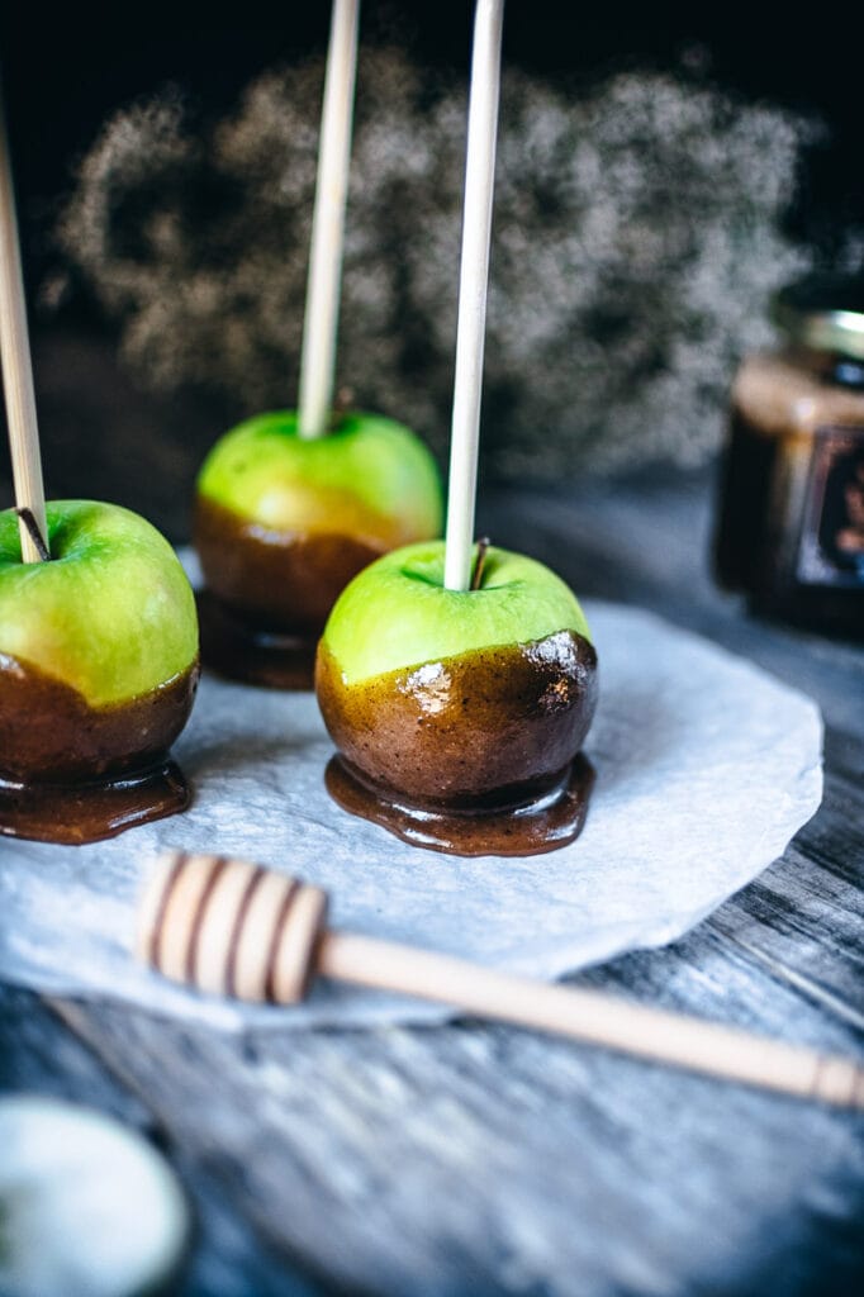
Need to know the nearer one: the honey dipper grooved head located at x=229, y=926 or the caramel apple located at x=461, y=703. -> The honey dipper grooved head is closer to the camera.
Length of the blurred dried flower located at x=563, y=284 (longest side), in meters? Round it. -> 0.29 meters.
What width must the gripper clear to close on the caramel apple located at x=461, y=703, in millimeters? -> Maybe 77 millimeters.
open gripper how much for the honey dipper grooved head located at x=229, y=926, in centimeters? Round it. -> 3 centimeters or so.
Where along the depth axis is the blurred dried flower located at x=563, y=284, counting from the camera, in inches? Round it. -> I'd say 29 inches.
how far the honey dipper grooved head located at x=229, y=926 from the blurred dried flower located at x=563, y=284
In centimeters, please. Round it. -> Best guess: 40 centimeters.
